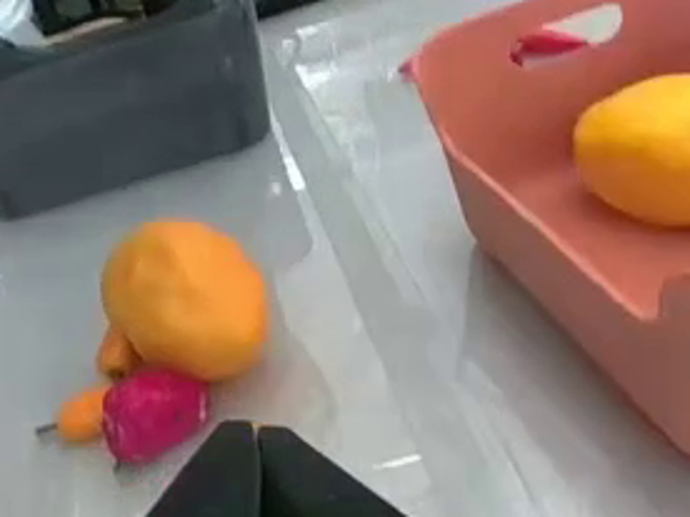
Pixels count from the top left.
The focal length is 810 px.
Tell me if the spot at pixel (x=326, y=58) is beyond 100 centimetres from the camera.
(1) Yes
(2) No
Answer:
2
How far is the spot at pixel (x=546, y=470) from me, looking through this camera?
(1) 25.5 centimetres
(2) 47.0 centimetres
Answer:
1
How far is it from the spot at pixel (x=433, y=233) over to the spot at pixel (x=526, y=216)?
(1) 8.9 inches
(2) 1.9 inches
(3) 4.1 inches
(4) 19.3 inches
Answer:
3
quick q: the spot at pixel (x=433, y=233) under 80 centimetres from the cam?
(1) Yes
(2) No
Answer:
1
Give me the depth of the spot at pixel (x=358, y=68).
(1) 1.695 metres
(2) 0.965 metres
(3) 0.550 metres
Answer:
3
